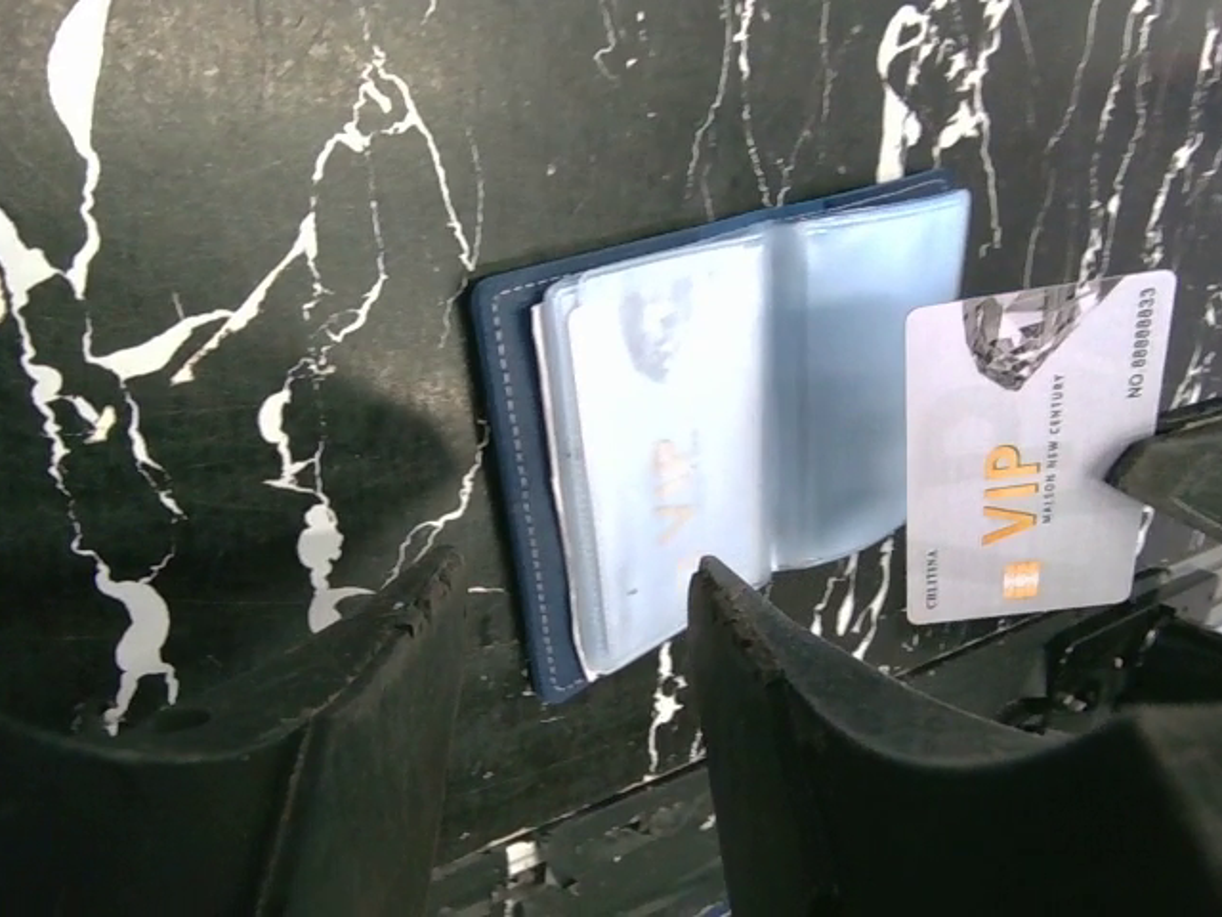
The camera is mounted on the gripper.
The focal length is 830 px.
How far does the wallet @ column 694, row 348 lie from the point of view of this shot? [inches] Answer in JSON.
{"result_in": 7.4}
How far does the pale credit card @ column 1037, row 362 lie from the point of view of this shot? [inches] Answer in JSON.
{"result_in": 6.9}
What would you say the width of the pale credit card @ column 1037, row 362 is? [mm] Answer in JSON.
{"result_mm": 49}
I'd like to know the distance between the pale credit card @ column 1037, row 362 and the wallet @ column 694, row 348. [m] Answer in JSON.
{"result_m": 0.074}
